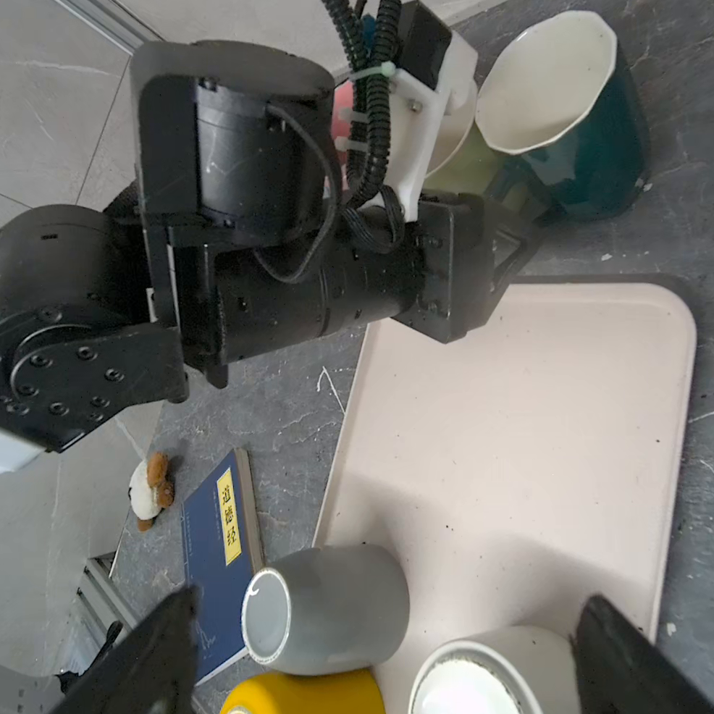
Sliding the beige tray at pixel (x=510, y=453) over to the teal mug would move it in the image in this vertical direction: up.
Relative to the teal mug, the gripper is on the left.
On the horizontal axis of the image, the beige tray at pixel (x=510, y=453) is positioned relative to the gripper on the right.
